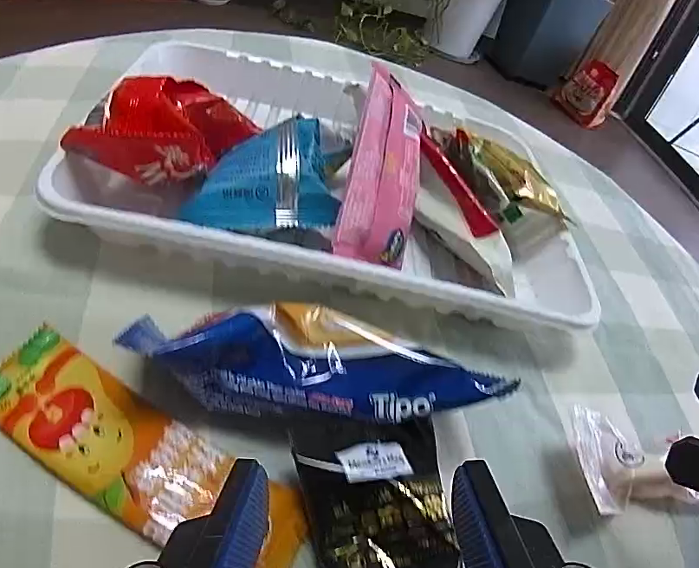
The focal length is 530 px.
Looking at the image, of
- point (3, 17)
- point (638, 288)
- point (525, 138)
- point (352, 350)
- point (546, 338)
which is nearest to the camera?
point (352, 350)

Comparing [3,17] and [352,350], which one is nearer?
[352,350]

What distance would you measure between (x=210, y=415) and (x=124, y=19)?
1.741 meters

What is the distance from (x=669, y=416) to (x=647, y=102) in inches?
101.31

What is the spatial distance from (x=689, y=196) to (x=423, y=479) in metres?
2.431

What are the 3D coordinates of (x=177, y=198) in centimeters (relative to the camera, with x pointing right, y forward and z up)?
(-7.9, 23.9, 4.1)

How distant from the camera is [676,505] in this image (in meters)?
0.219

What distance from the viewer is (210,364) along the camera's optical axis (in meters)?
0.167

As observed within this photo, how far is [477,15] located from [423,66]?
34.7cm

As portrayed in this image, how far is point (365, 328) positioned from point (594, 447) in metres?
0.111

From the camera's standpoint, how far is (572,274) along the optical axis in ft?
0.906

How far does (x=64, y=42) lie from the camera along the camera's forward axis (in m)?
1.312

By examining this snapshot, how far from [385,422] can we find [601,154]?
2062 mm

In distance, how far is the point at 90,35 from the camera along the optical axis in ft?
4.505

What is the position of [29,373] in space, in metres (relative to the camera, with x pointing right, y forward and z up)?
(-0.115, 0.166, -0.029)

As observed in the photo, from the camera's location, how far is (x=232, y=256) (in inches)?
9.13

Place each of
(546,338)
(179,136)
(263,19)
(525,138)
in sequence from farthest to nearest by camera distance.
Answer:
(263,19) → (525,138) → (546,338) → (179,136)

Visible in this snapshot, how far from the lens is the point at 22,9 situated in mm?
1428

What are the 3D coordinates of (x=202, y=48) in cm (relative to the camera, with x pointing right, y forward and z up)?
(-9.9, 33.0, 16.1)

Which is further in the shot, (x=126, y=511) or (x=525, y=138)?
(x=525, y=138)

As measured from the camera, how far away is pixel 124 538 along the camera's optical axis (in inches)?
5.66

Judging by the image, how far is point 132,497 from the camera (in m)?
0.148

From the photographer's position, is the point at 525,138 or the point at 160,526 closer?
the point at 160,526
